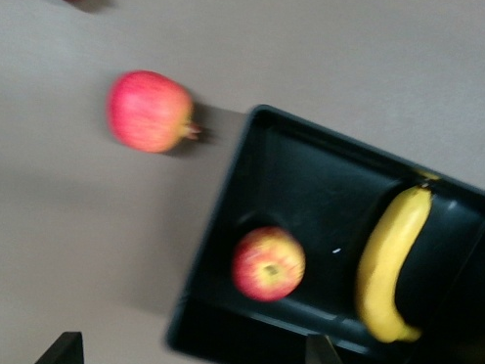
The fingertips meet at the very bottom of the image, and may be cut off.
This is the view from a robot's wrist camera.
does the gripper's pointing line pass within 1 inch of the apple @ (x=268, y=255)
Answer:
no
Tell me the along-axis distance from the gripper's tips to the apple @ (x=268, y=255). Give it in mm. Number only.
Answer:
209
